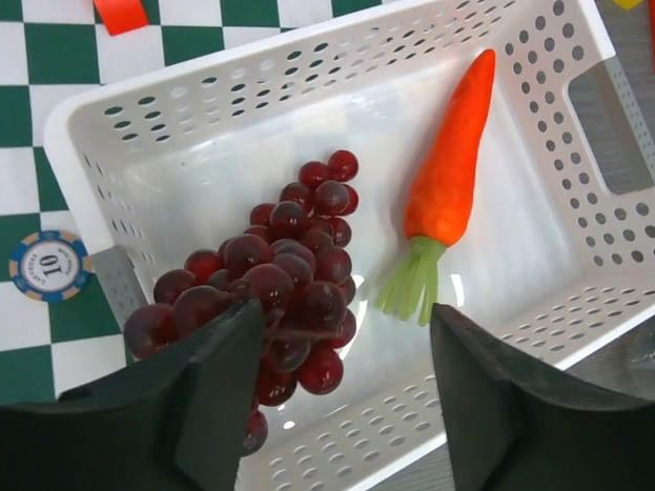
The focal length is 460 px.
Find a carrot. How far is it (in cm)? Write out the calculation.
Position in the image: (439, 195)
Edges: (416, 175), (473, 192)
Span in the image = √((473 − 416)² + (192 − 175)²) = 59 px
Actual span ≈ 3.8 cm
Depth = focal length × actual span ÷ span in the image = 460 × 3.8 ÷ 59 = 29.6 cm
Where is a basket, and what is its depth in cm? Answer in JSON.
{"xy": [180, 144], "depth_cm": 26.8}
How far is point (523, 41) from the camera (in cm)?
30.3
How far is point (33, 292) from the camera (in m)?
0.25
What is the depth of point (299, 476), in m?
0.23
